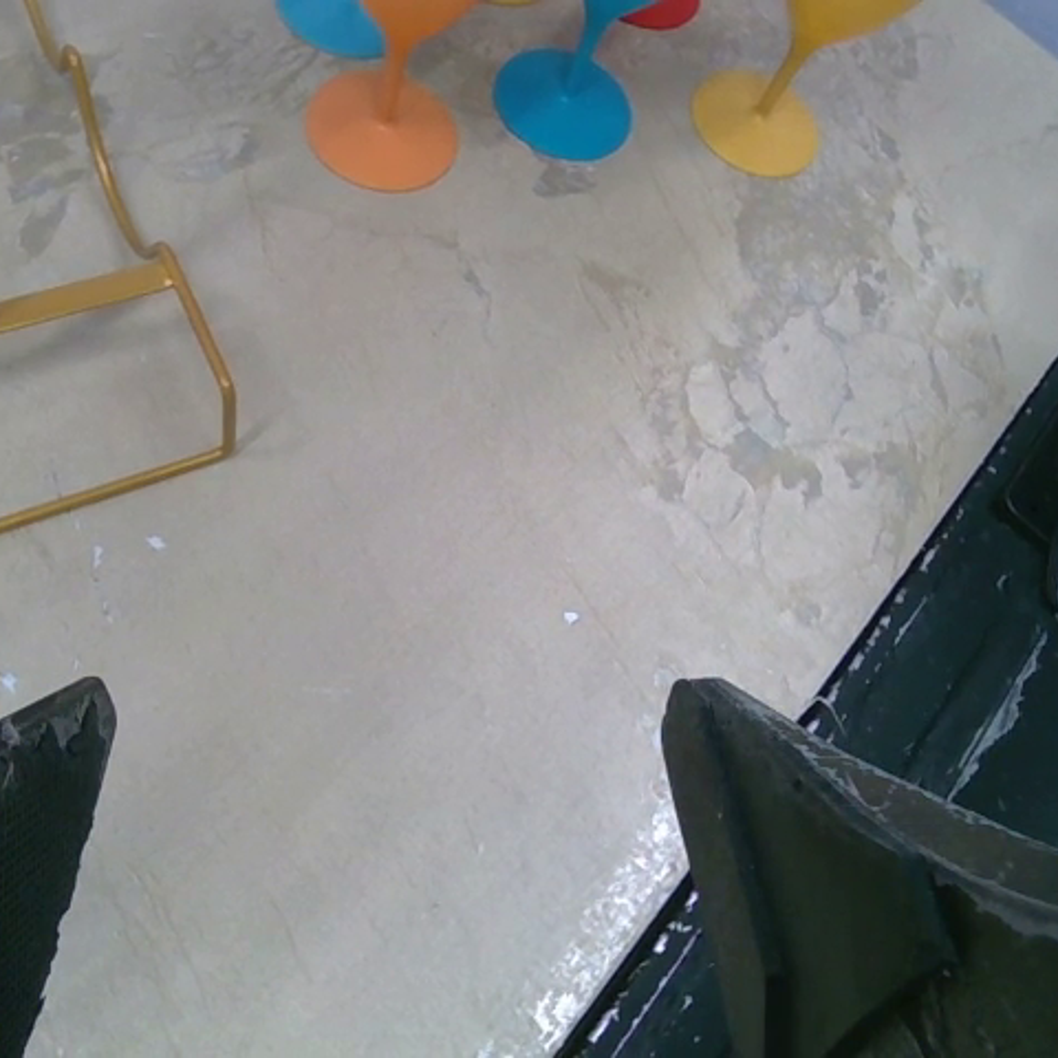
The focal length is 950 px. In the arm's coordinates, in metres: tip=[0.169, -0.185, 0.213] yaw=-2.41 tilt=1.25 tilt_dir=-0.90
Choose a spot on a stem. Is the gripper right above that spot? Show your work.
Stem: at (796, 54)
Spot straight below the gripper: (319, 840)
Offset right in the image ≈ 0.207 m
Offset up in the image ≈ 0.370 m
Image right, in the arm's axes = (cos(yaw), sin(yaw)) = (cos(-2.41), sin(-2.41)) = (-0.744, -0.668)
Image up, in the arm's axes = (-sin(yaw), cos(yaw)) = (0.668, -0.744)
Move = offset right × image right + offset up × image up = 0.207 × (-0.744, -0.668) + 0.370 × (0.668, -0.744) = (0.093, -0.414) m
New position = tip + move = (0.169, -0.185) + (0.093, -0.414) = (0.262, -0.599) m
Distance to move = √(0.093² + (-0.414)²) = 0.424 m
Lined up (within 0.02 m)? 0.424 ≥ 0.02, so no
